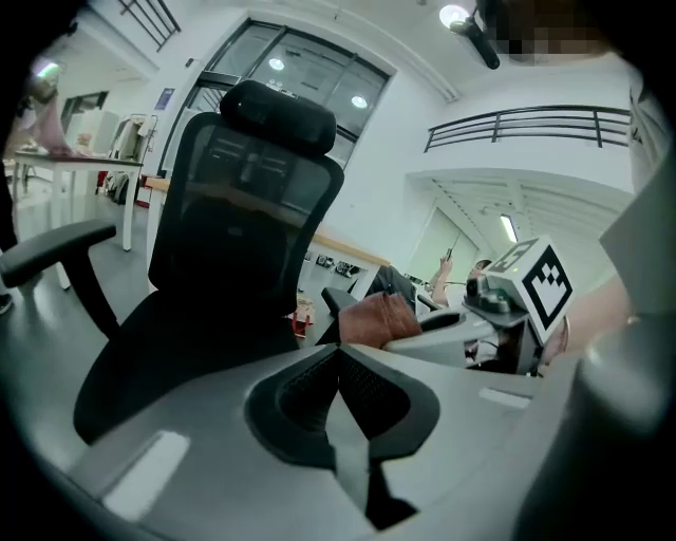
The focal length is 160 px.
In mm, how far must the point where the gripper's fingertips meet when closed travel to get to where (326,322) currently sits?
1388

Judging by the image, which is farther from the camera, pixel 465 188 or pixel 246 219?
pixel 465 188

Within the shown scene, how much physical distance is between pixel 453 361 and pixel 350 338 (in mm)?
99

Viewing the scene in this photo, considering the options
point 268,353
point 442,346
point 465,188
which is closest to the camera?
point 442,346

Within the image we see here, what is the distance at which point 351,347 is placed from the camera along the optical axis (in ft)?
0.334

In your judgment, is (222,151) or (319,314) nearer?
(222,151)

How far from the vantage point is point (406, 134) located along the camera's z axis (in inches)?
98.76

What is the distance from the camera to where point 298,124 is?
14.48 inches

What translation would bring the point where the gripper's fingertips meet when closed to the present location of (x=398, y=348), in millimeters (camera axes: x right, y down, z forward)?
(48, 21, 20)

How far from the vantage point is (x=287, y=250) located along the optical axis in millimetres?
464

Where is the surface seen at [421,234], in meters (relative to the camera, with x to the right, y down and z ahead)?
(2.012, -0.763, 3.481)

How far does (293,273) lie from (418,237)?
3.712m

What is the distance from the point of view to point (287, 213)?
1.459 feet

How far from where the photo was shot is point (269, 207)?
41.8 cm

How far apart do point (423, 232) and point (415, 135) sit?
2.154 m

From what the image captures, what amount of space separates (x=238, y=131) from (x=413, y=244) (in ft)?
12.521

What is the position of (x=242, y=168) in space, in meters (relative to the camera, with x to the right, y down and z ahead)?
(-0.259, -0.269, 0.362)

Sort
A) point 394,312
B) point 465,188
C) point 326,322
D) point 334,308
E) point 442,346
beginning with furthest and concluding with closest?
point 465,188
point 326,322
point 334,308
point 394,312
point 442,346

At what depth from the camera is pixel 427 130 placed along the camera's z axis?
99.71 inches

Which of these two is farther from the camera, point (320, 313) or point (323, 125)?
point (320, 313)

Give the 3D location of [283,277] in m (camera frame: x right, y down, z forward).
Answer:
(-0.163, 0.034, 0.476)

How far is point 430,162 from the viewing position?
2.365m

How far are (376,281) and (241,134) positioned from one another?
3.889ft

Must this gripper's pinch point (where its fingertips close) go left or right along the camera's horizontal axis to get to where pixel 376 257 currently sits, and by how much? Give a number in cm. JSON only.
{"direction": "right", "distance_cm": 16.2}

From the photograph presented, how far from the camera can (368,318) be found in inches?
6.22

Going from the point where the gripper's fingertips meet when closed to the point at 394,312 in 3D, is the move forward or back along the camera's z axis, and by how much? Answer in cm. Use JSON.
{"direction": "forward", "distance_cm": 4.7}

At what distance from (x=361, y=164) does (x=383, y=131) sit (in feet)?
2.717
